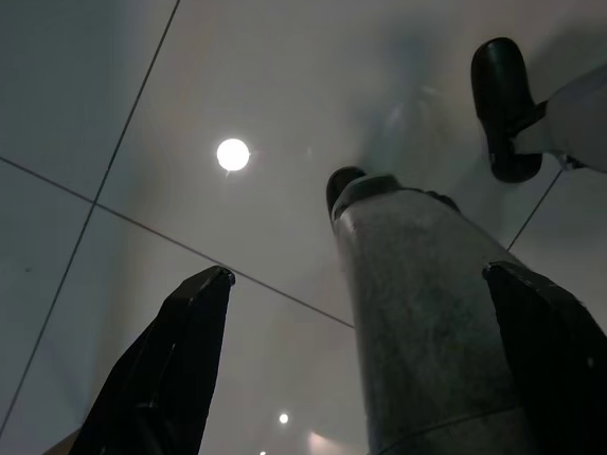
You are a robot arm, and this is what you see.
Prompt: What is the true 3D distance from the surface at (318, 110) to the surface at (535, 234)?
Response: The distance is about 38.3 cm.

Prompt: Could you estimate how far the surface at (318, 110) is from the camera?
Response: 60.9 cm or so.

Prompt: Is the camera more than 100 cm away from the surface at (183, 15)?
Response: No

Prompt: From the camera's viewpoint, is the surface at (535, 234) closer in than the surface at (162, 353)?
Response: No

Prompt: Depth to the surface at (287, 39), please.
Response: It's roughly 58.5 cm from the lens.

Prompt: The surface at (502, 59) vs the surface at (452, 374), which is nearer the lens?
Response: The surface at (452, 374), by the look of it.

